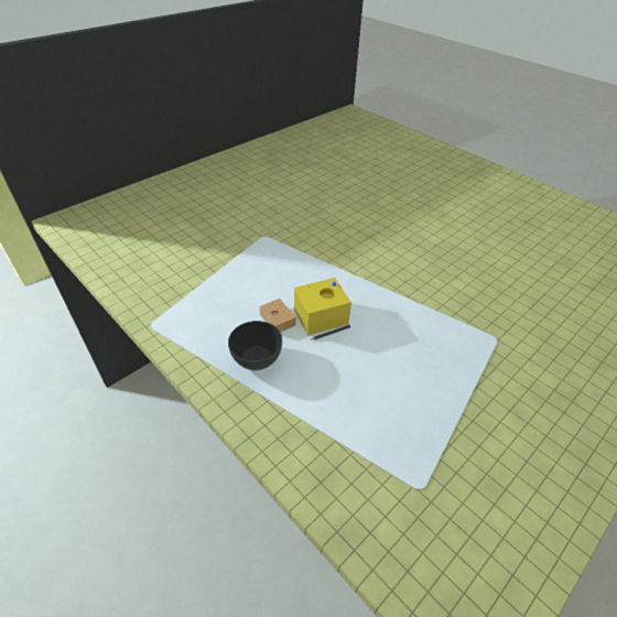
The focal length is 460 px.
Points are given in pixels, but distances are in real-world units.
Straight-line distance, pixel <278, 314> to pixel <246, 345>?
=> Around 9.1 centimetres
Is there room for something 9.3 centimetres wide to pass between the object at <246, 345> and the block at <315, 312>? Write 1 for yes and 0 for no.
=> 0
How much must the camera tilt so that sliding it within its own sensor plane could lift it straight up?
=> Around 45 degrees
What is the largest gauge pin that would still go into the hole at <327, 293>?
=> Around 3.1 centimetres
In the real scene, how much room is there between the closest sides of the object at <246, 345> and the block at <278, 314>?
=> Around 2.4 centimetres
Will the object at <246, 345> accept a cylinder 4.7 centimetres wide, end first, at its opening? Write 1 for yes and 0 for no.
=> 1
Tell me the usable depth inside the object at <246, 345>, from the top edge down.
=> Around 4.9 centimetres
